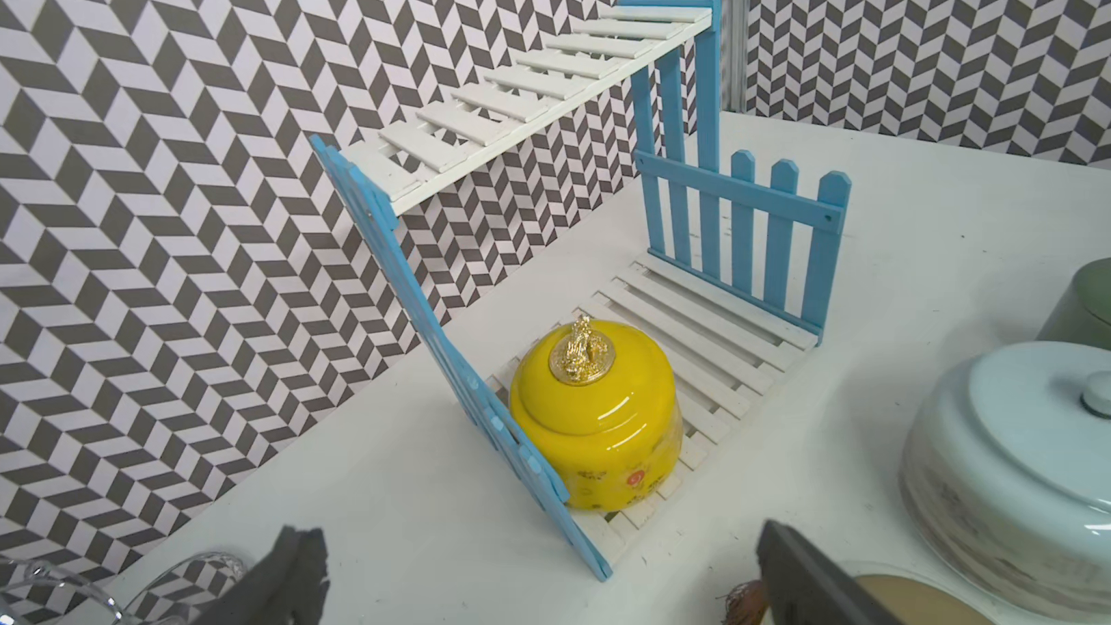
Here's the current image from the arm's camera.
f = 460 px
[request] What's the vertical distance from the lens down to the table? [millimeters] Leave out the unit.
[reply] 384
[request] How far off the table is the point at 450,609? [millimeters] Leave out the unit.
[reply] 0
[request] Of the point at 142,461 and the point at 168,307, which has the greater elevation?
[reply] point at 168,307
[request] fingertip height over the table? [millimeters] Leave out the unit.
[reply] 288
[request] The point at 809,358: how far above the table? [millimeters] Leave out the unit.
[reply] 0
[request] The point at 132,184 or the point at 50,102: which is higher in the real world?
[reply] point at 50,102
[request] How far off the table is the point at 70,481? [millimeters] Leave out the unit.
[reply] 99
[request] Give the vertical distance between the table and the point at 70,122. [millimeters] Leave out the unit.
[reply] 337
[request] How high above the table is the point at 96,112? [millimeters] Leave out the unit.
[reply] 336
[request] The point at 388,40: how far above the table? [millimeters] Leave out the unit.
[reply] 298
